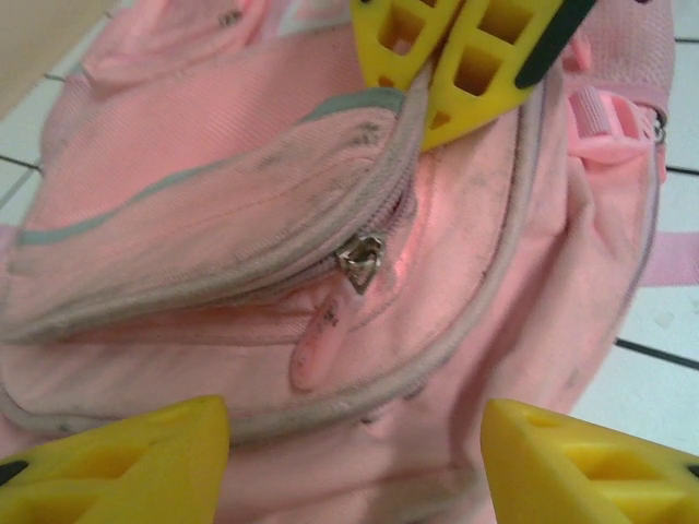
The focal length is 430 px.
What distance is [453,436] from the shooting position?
5.32 inches

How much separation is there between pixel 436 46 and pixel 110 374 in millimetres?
164

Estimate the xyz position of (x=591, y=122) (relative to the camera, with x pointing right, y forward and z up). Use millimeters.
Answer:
(93, 163, 54)

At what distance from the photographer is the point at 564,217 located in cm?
15.5

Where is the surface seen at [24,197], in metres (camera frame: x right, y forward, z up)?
(-0.259, 0.343, 0.054)

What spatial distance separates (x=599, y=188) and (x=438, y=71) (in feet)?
0.282

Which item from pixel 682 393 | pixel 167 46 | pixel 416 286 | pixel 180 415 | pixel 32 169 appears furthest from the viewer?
pixel 32 169

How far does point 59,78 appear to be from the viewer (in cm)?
43.0

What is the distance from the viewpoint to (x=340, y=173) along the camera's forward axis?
0.111 m

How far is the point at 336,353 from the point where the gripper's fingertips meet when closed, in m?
0.036

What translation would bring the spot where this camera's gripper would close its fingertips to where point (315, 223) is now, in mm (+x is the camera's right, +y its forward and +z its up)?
(-9, 14, 44)

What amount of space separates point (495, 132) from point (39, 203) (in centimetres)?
23.5

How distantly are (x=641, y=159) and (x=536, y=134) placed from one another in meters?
0.053

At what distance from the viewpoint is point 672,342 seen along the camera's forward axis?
0.178m

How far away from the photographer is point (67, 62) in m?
0.438

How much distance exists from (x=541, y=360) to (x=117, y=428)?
0.108m

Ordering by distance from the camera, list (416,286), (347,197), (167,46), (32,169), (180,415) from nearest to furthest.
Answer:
(180,415)
(347,197)
(416,286)
(167,46)
(32,169)

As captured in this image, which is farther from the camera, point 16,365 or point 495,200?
point 16,365

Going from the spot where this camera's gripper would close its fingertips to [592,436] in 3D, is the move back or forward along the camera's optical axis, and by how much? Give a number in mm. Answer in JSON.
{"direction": "back", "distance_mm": 20}

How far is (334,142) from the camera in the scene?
0.116 m

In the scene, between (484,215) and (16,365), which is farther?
(16,365)

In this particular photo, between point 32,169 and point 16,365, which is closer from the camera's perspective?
point 16,365

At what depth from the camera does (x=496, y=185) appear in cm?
13.6

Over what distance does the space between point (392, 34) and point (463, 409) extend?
113 mm

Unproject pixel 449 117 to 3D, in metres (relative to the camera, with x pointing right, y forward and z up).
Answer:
(0.028, 0.117, 0.040)

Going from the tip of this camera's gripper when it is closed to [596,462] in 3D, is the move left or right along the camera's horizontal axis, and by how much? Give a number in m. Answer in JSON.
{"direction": "right", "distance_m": 0.041}

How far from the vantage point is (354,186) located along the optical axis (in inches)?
4.20
